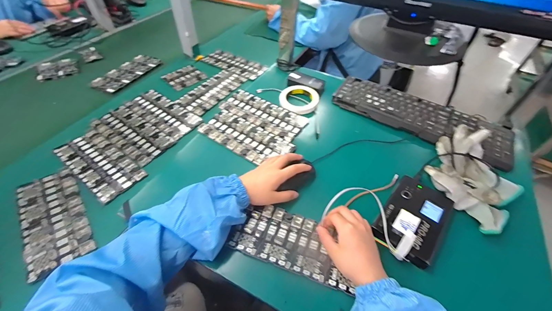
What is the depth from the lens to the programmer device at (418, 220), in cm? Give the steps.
Opposite edges: (446, 196), (405, 258)
True span across the view ≈ 13.5 cm
Apparent span = √((446 - 405)² + (258 - 196)²) = 74 px
Focal length ≈ 250 px
Depth = focal length · true span / apparent span = 250 · 13.5 / 74 = 45.6 cm
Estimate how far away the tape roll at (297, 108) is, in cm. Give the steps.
Opposite edges: (278, 100), (319, 100)
True span across the view ≈ 11.2 cm
Apparent span = 319 - 278 = 41 px
Depth = focal length · true span / apparent span = 250 · 11.2 / 41 = 68.3 cm
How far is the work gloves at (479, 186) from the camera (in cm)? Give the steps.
Opposite edges: (440, 136), (501, 232)
True span across the view ≈ 23.0 cm
Apparent span = √((501 - 440)² + (232 - 136)²) = 114 px
Depth = focal length · true span / apparent span = 250 · 23.0 / 114 = 50.4 cm
